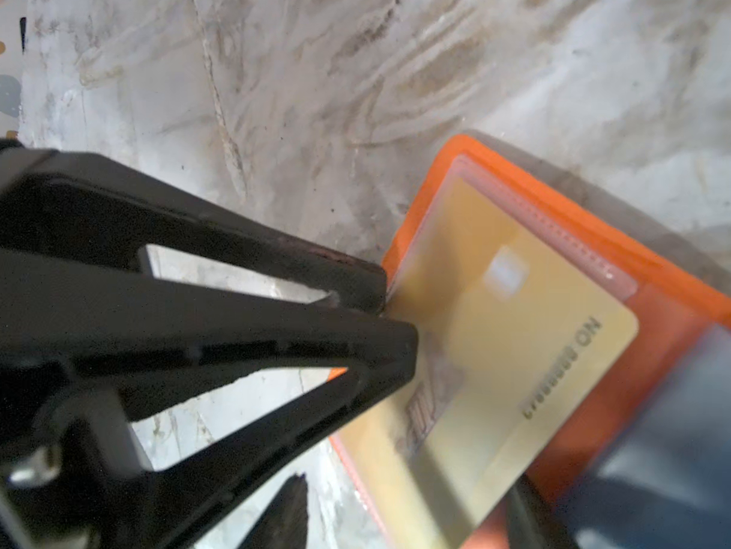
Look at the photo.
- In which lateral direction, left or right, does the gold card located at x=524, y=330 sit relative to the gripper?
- right
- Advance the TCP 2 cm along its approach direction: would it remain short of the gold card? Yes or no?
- no
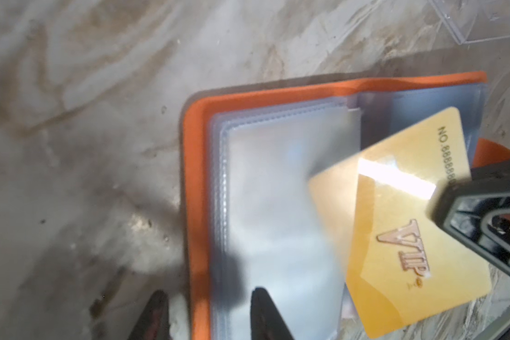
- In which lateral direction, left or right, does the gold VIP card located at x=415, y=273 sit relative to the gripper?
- right
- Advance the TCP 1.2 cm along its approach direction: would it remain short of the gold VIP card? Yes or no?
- yes
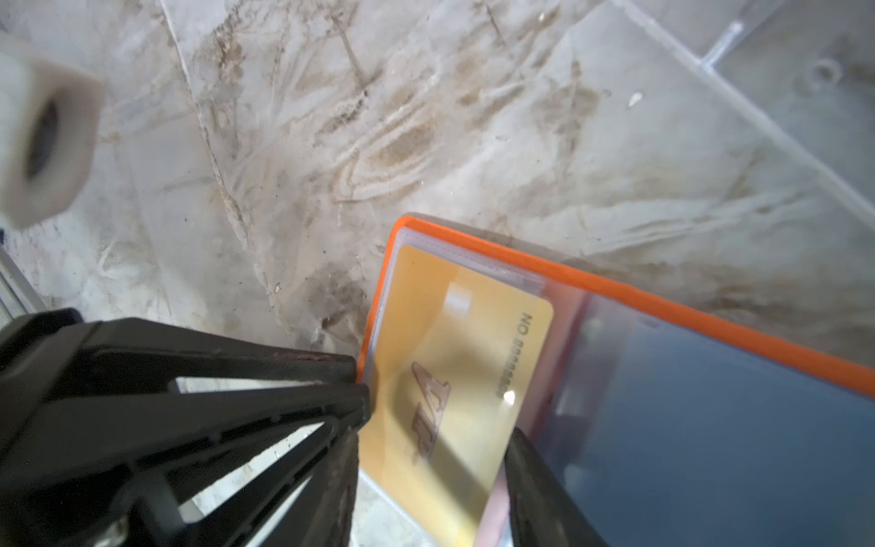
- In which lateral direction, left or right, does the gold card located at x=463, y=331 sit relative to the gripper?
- right
